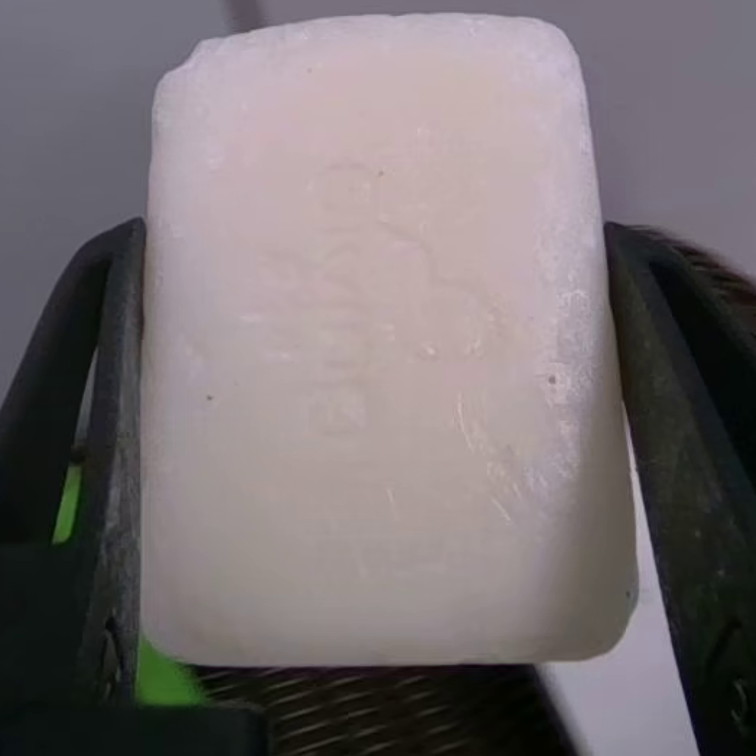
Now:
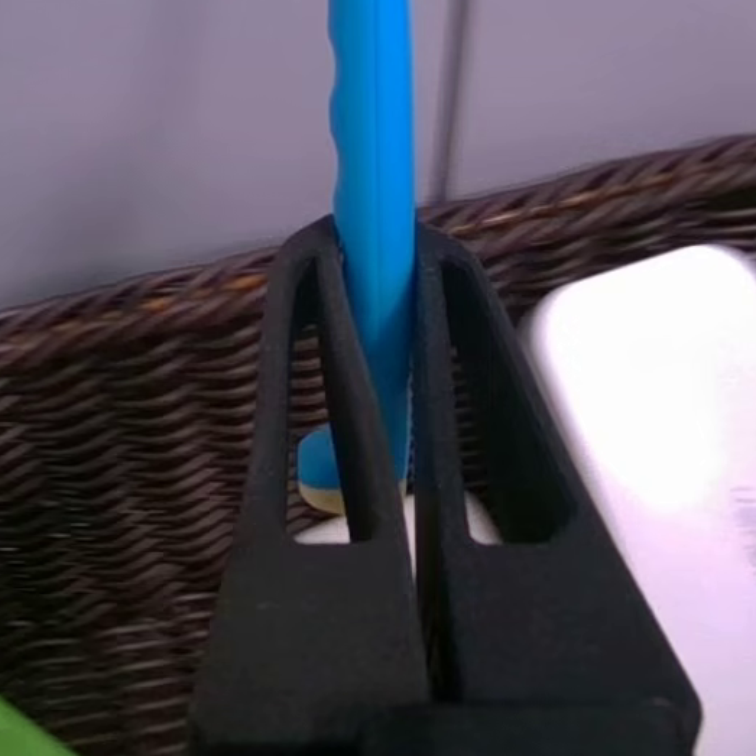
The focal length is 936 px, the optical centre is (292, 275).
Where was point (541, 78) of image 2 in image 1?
hidden
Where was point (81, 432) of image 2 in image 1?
hidden
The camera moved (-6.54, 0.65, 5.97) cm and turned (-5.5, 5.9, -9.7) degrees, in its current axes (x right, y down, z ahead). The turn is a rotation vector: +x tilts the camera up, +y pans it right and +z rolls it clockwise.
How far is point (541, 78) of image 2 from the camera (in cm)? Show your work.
Same point in image 1: hidden, so can't triangulate
Estimated depth ≈ 21.1 cm
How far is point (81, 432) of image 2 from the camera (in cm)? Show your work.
Same point in image 1: hidden, so can't triangulate
Estimated depth ≈ 22.0 cm
